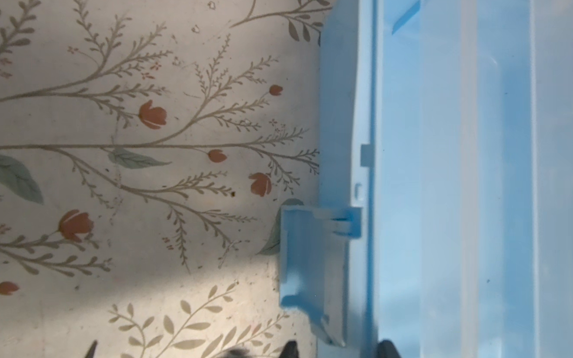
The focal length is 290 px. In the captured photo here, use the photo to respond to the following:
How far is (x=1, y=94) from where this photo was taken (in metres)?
0.138

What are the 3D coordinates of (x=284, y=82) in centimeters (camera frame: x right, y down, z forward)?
(0.1, -4.8, 16.1)

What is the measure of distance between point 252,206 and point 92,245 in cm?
6.8

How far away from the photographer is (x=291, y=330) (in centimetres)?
15.5

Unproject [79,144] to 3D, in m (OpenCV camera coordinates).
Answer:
(-0.086, -0.013, 0.142)

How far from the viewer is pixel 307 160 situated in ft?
0.530

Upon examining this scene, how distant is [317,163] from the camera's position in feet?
0.535

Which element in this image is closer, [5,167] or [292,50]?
[5,167]

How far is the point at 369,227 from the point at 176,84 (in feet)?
0.372

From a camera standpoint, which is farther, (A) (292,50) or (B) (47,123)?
(A) (292,50)

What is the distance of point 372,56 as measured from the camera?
0.089 m

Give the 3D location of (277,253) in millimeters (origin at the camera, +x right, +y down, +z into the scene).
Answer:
(-3, 37, 155)

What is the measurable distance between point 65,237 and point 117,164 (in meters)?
0.034

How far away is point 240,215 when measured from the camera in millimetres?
153

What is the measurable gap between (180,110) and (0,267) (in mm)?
89

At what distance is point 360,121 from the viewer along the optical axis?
88 millimetres

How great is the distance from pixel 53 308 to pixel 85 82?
8.9cm

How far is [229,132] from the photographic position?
154 millimetres

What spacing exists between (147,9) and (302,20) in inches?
2.91

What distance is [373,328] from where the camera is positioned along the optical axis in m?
0.083
